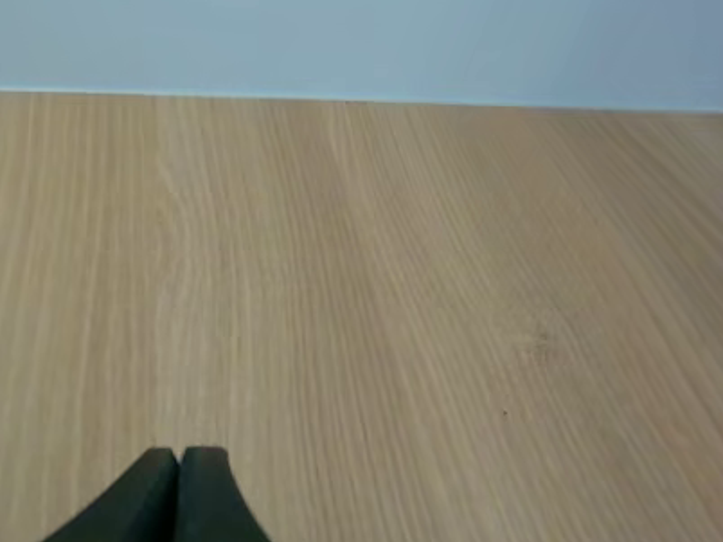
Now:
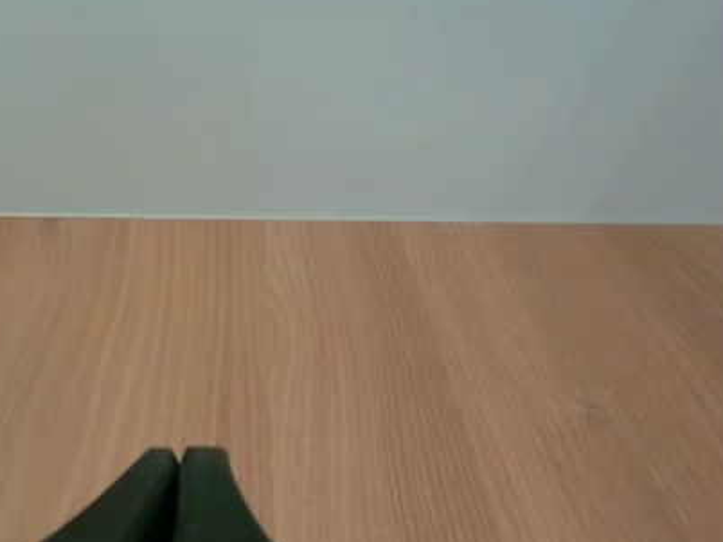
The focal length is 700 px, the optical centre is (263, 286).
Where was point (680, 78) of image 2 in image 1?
out of view
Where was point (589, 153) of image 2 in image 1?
[547, 23]
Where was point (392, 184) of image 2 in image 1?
[314, 54]
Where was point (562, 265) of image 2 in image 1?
[508, 158]
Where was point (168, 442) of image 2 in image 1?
[20, 396]
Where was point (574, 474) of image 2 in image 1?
[522, 423]
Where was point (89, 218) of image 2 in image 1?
out of view
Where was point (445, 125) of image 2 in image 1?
out of view
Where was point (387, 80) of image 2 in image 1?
out of view
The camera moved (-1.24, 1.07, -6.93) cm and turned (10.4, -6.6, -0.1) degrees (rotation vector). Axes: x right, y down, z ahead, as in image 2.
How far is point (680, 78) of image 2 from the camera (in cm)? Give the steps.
In image 1: out of view, so can't triangulate
Estimated depth ~ 38.9 cm
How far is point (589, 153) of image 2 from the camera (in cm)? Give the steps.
In image 1: (547, 23)
Lens distortion: small
Without the rotation = (547, 23) rotated by (-10.4, 6.6, 0.1) degrees = (629, 151)
Disparity in x = 629 - 589 = 40 px
Pixels from centre = 629 - 263 = 366 px
Depth = (focal length * move right - pixels from centre * move ahead) / disparity = (700 * (-1.24) - 366 * (-6.93)) / 40 = (-868 - (-2536.38)) / 40 = 1668.38 / 40 = 41.7 cm
